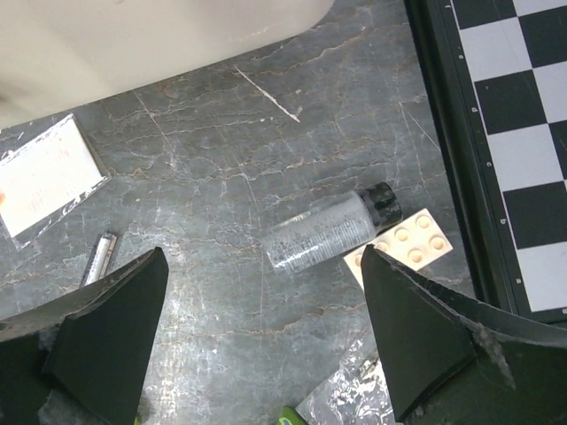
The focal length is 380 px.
What's the distance between the spot at [267, 405] and the spot at [259, 32] in cm? Format: JSON
Answer:
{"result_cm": 23.9}
Compute the depth of the spot at [463, 158] in camera coordinates. I need it in cm. Format: JSON
Answer:
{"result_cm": 24.3}
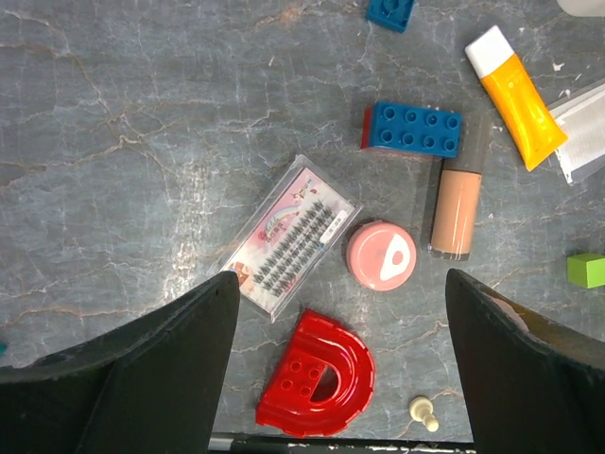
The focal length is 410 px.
What's the distance between the spot at [475, 59] and the spot at [388, 432] in cm? Format: JSON
Answer:
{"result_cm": 32.4}
Compute the depth of the spot at [475, 59] in camera coordinates. I need it in cm. Format: JSON
Answer:
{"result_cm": 30.6}
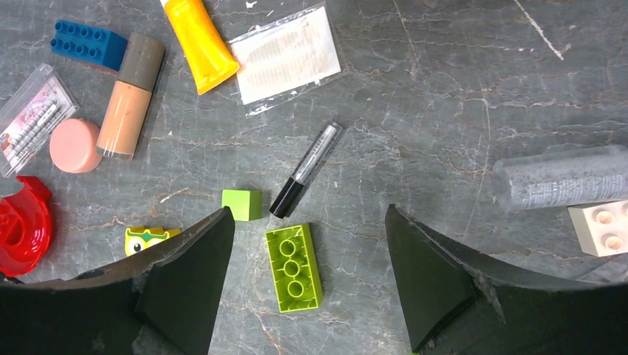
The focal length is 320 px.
What's the distance between the spot at [292, 78] and the spot at [350, 261] in cm? Format: JSON
Answer:
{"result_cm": 16.2}
Compute the depth of the spot at [179, 151] in camera coordinates. I need it in cm. Format: JSON
Answer:
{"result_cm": 30.3}
